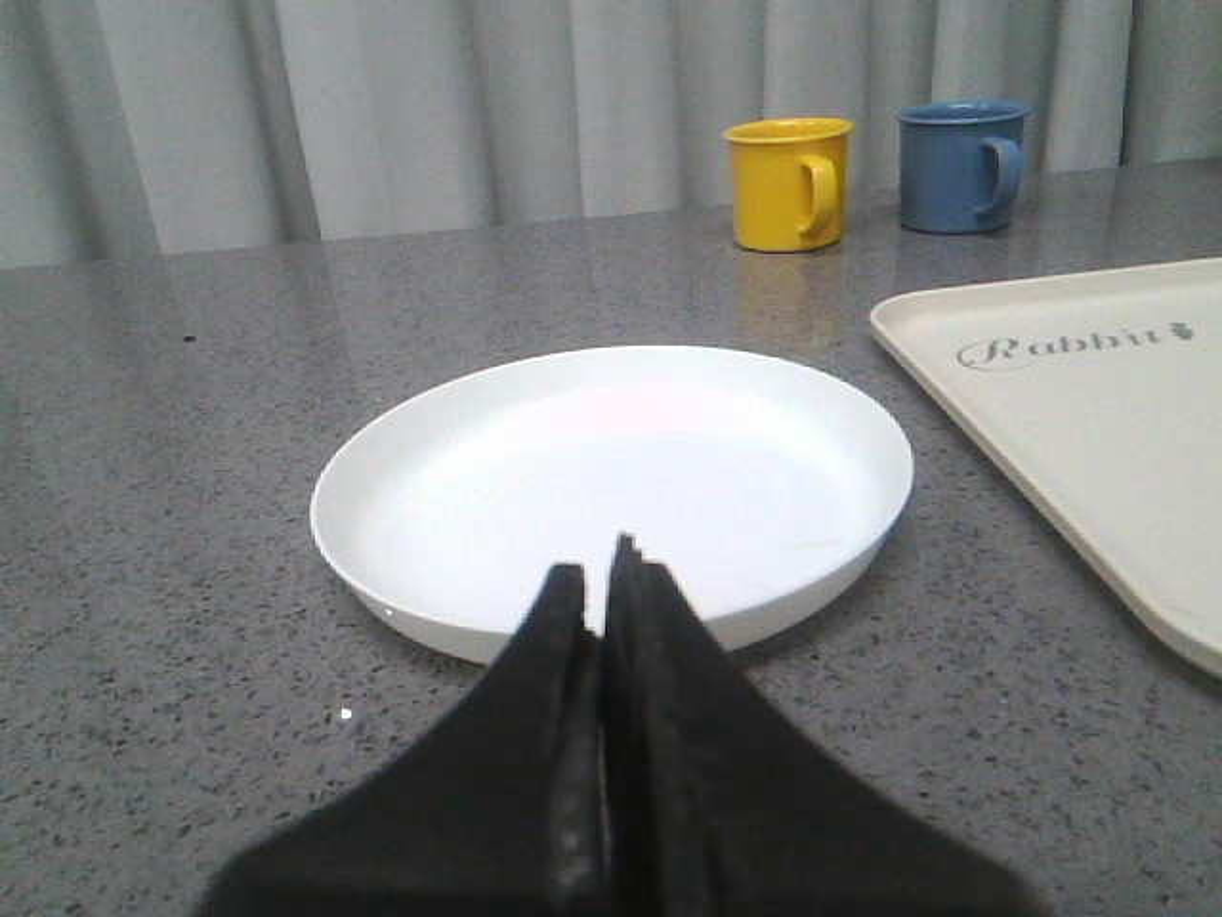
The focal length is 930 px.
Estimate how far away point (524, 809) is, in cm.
6.5
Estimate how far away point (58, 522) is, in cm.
33.0
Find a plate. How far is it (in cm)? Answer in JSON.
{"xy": [611, 488], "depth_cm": 31.8}
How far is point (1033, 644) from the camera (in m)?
0.226
